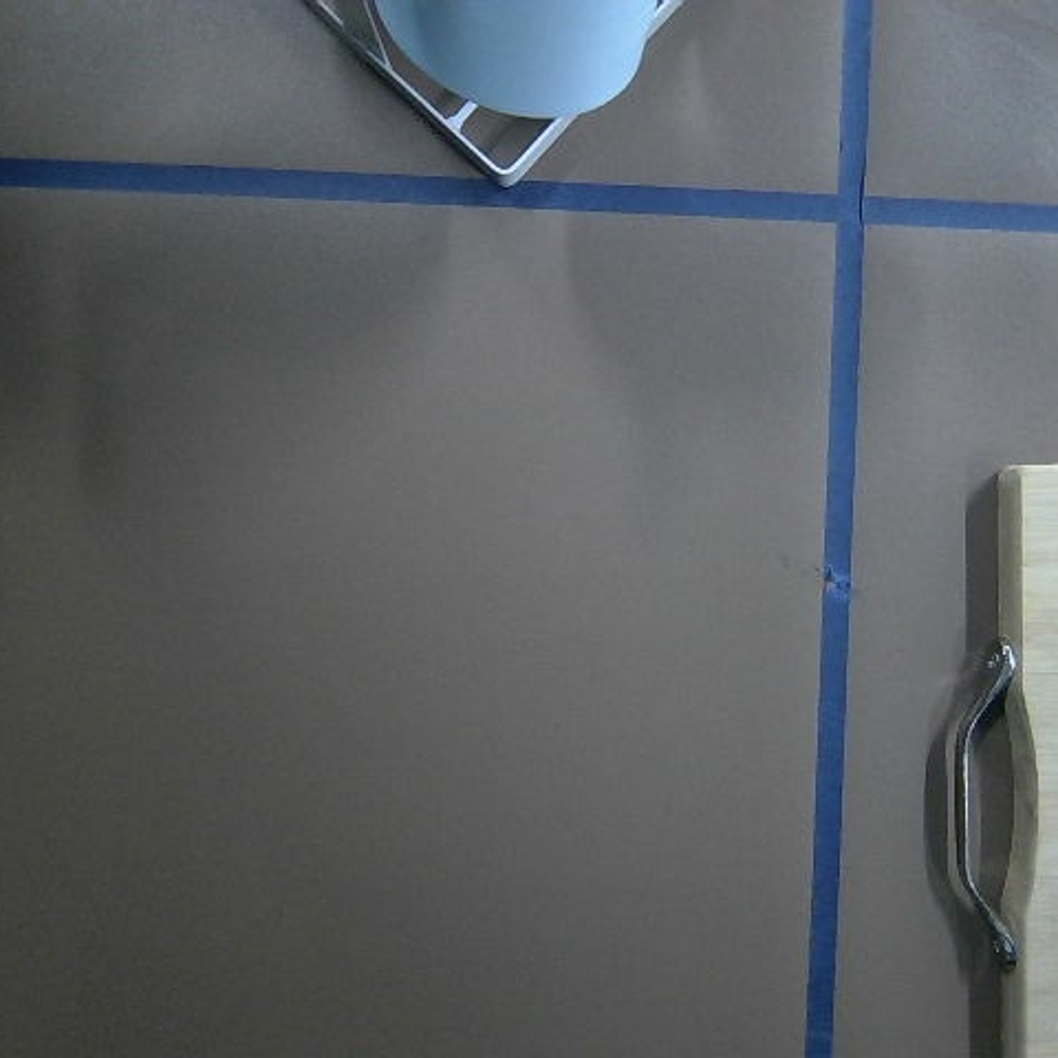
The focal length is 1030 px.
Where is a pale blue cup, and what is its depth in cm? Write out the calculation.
Pixel: (521, 56)
Edges: (411, 58), (640, 58)
Apparent size = 640 − 411 = 229 px
Real size ≈ 5.9 cm
Depth = focal length × real size / apparent size = 1030 × 5.9 / 229 = 26.5 cm
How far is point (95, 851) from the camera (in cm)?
35.7
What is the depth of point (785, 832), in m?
0.368
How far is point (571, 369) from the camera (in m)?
0.362
